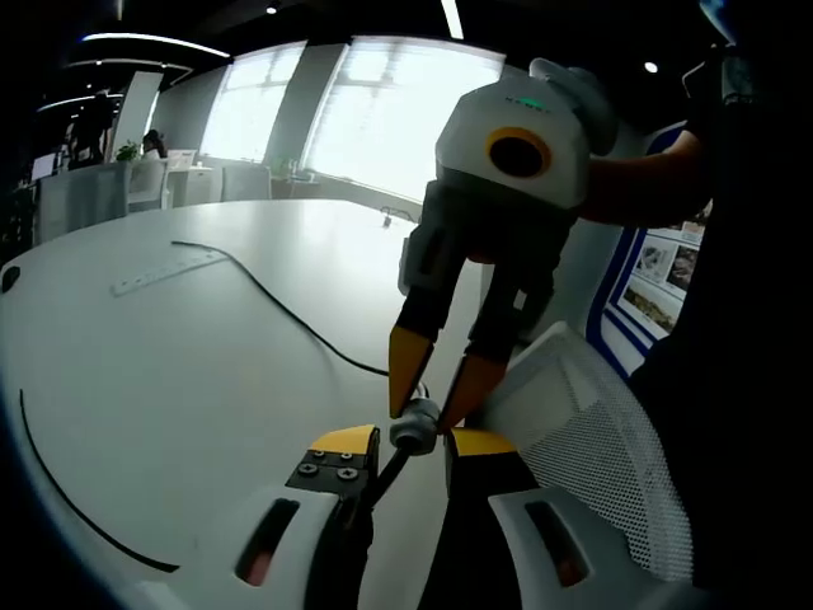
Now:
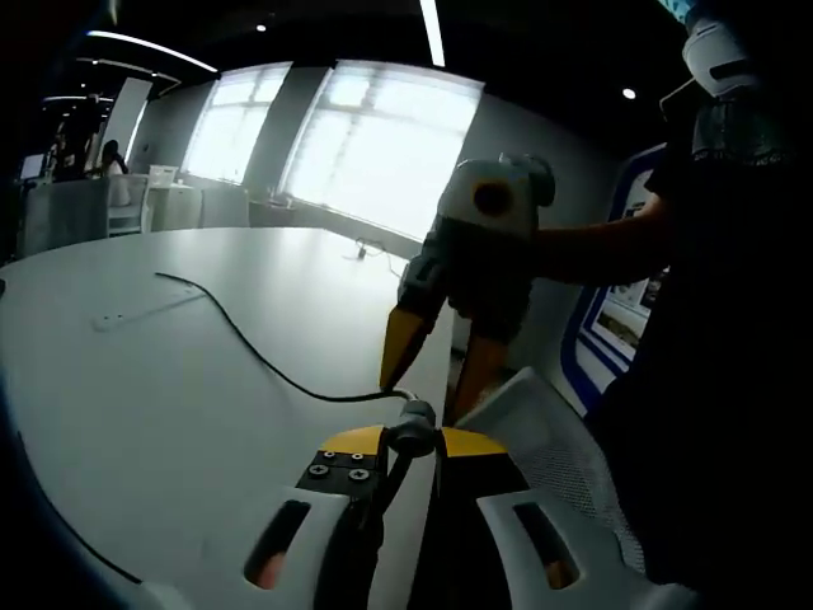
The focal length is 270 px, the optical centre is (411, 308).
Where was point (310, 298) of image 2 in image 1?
[336, 261]
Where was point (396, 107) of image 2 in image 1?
[416, 80]
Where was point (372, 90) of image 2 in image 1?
[391, 64]
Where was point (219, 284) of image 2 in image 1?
[241, 250]
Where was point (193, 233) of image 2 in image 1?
[213, 206]
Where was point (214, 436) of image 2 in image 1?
[230, 394]
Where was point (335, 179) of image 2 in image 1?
[358, 153]
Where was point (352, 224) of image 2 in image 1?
[377, 196]
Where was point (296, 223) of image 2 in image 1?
[320, 195]
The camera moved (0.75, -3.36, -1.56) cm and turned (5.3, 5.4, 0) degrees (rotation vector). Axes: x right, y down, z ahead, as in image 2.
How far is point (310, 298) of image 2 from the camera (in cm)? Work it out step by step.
Match in image 1: (336, 261)
Lens distortion: small
With the camera's turn undone = (336, 261) rotated by (-5.3, -5.4, 0) degrees = (309, 285)
Parallax in y = 285 - 298 = -13 px
Pixels from centre = 285 - 308 = -23 px
Depth = (focal length · move down - pixels from centre · move ahead) / parallax = (270 · (-3.36) - (-23) · (-1.56)) / (-13) = (-907.2 - 35.88) / (-13) = -943.08 / (-13) = 72.5 cm
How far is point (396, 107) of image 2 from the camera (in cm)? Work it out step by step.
Match in image 1: (416, 80)
Lens distortion: too large to triangulate
Depth ≈ 227.7 cm
